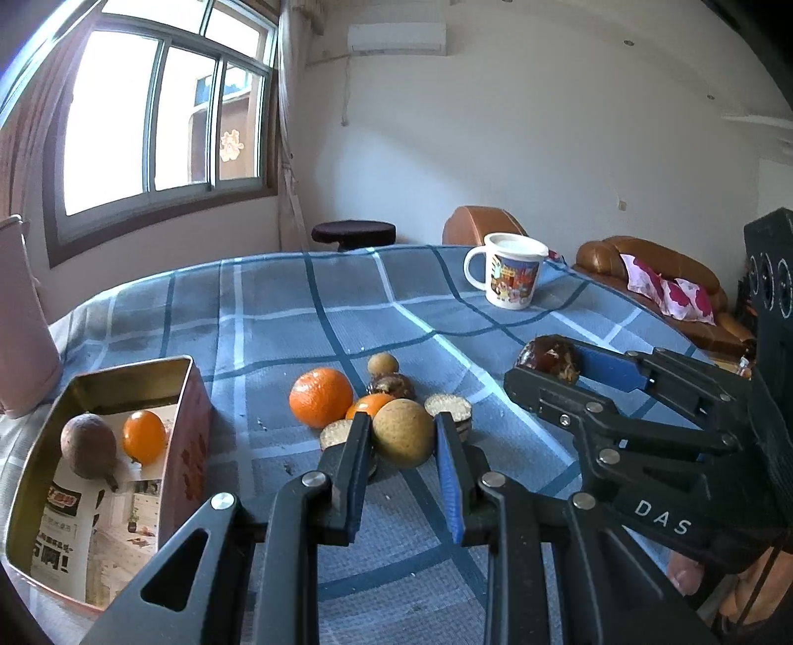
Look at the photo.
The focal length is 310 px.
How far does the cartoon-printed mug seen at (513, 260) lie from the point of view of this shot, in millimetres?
384 mm
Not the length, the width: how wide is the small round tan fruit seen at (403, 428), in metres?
0.02 m
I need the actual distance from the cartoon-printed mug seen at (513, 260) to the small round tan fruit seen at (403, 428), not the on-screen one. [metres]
0.35 m
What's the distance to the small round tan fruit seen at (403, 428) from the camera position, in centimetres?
10 cm
